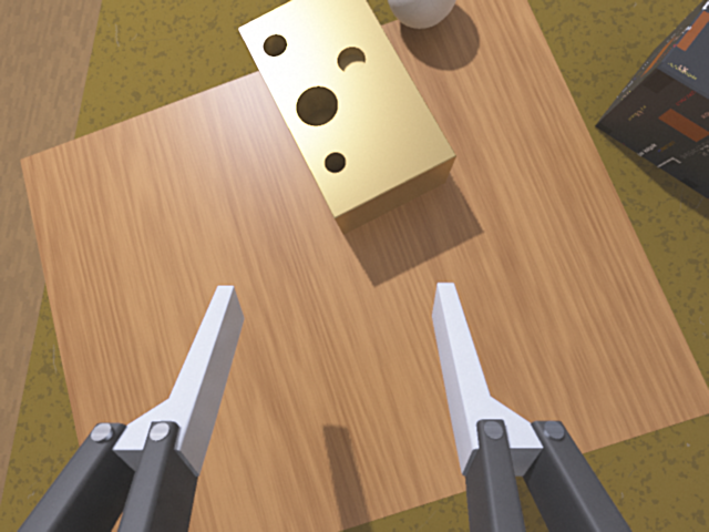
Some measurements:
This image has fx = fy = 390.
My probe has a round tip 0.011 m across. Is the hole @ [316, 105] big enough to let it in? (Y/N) Y
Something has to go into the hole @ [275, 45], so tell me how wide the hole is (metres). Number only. 0.013
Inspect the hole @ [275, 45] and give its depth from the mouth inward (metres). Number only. 0.012
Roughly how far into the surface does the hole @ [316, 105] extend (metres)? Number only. 0.021
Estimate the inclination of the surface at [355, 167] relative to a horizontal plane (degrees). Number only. 0
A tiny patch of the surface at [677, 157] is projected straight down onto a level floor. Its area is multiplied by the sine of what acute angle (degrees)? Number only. 0
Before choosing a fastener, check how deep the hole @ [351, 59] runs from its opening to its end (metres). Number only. 0.006
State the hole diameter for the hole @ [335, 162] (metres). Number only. 0.011
